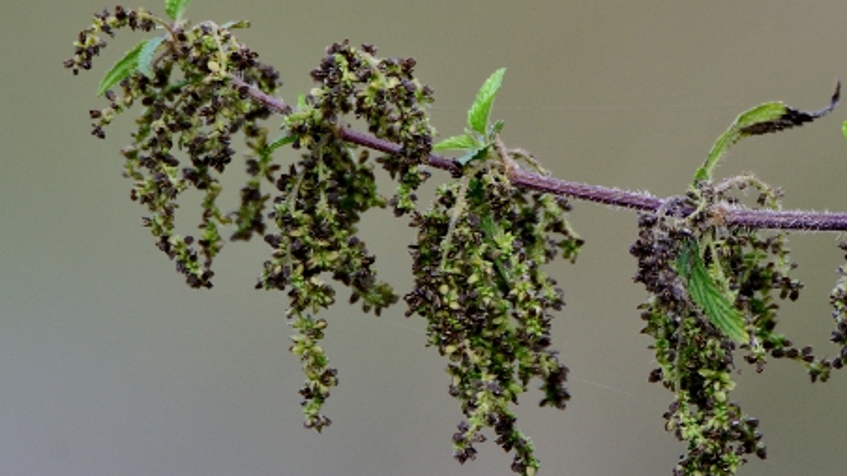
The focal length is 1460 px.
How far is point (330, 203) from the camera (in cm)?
19.5
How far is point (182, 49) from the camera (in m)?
0.191
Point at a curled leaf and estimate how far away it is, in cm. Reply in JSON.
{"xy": [759, 126], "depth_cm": 19.6}
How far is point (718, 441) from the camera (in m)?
0.184
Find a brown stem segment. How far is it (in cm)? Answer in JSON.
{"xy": [819, 222], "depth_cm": 18.4}
